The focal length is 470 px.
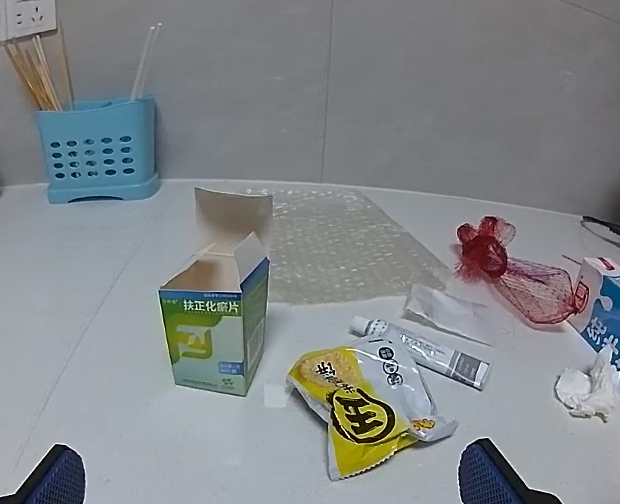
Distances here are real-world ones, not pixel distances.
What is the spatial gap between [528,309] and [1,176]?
0.750 metres

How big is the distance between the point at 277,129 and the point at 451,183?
0.261 meters

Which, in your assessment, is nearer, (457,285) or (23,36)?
(457,285)

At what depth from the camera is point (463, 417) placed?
0.909 ft

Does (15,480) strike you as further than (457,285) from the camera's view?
No

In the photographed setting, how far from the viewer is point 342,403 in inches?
9.67

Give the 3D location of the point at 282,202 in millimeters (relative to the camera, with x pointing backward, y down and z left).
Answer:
(-587, -63, 34)

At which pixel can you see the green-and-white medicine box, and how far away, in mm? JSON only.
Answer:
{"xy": [214, 322], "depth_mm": 257}

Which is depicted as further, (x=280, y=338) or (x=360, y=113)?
(x=360, y=113)

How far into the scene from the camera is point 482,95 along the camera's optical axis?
0.607 m

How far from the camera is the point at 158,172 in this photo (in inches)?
25.43

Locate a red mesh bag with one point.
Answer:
(515, 275)

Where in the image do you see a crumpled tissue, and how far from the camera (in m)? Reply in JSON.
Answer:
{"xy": [590, 390], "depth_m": 0.291}

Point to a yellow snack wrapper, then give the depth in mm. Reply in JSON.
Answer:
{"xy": [367, 405], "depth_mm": 257}

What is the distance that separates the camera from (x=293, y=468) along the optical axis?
234 mm

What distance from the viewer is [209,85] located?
0.596 m

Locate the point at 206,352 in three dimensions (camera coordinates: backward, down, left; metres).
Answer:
(-0.267, 0.059, 0.062)

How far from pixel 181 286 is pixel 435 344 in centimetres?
18.4

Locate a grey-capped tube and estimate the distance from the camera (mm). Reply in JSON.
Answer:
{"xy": [425, 347], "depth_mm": 322}

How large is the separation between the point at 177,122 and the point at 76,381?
0.433m

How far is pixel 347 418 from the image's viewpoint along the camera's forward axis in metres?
0.238

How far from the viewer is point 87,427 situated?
24.2 cm
